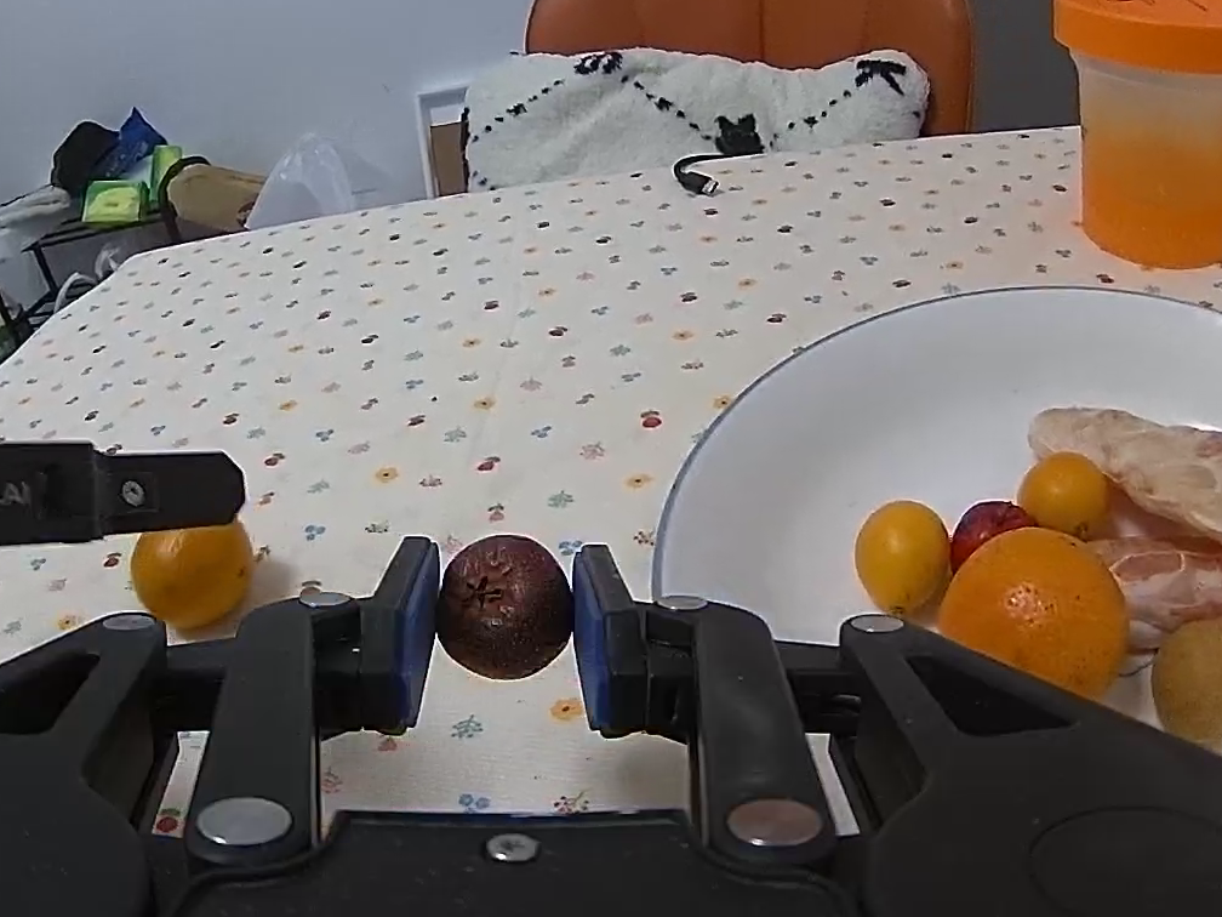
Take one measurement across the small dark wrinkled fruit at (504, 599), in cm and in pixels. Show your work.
Real span ≈ 2.1 cm
Opposite edges: (504, 535), (504, 678)
Span in pixels = 678 − 535 = 143 px
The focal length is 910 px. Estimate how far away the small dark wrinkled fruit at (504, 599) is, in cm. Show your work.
Distance = focal length × real span ÷ span in pixels = 910 × 2.1 ÷ 143 = 13.4 cm
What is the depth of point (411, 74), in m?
1.739
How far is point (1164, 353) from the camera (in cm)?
21.5
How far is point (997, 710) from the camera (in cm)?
7.2
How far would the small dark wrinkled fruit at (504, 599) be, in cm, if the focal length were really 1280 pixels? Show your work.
Distance = focal length × real span ÷ span in pixels = 1280 × 2.1 ÷ 143 = 18.8 cm
